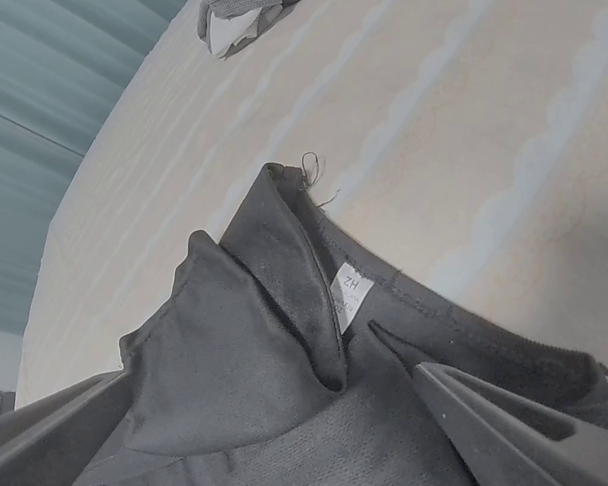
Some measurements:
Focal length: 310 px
What's the camera depth reading for pixel x=501, y=457? Answer in inches. Just the number. Answer: 2.2
Is the gap between the camera and pixel x=61, y=73 smaller than 30 inches? Answer: nope
How far from the camera would you say pixel x=367, y=375 is? Answer in inches. Just the number. Answer: 4.6
Can you tell if pixel x=517, y=48 is more than 2 inches away from the camera? Answer: yep
For my depth test, please say which of pixel x=66, y=457 and pixel x=103, y=292 is the farther object. Answer: pixel x=103, y=292
the camera and pixel x=215, y=78 less than 20 inches apart? Answer: yep
What's the as-the-crow-flies distance from pixel x=501, y=457 to pixel x=517, y=48? Answer in inches. Just the number. Answer: 6.6
